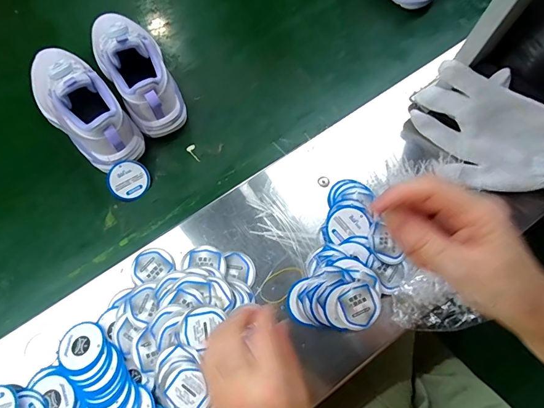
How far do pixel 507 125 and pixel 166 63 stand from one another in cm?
44.9

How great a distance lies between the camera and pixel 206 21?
583mm

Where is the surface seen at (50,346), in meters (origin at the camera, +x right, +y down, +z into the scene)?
(-0.227, 0.146, 0.372)

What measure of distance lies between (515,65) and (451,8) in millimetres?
244

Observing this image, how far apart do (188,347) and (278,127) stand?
29.7 cm

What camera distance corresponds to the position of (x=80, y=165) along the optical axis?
473 millimetres

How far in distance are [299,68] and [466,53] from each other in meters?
0.21

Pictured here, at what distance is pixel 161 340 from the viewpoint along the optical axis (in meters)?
0.37

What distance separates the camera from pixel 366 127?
496mm

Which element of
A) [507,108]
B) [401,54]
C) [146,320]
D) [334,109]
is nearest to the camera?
[146,320]

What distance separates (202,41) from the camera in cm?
56.6

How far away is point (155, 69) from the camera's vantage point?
45.3cm

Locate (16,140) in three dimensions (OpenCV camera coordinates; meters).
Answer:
(-0.350, -0.087, 0.495)

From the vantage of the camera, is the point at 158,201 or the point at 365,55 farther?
the point at 365,55

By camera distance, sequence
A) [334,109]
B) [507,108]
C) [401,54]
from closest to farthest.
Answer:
[507,108] < [334,109] < [401,54]

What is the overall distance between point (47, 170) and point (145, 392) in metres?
0.31

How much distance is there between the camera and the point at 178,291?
0.39 metres

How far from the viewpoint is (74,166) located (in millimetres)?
473

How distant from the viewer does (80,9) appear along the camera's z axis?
58.5cm

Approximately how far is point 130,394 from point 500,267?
0.33 meters

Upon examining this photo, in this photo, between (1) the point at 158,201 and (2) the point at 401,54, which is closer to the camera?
(1) the point at 158,201

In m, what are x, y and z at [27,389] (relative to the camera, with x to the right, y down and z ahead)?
(-0.238, 0.180, 0.352)

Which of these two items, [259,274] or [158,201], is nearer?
[259,274]
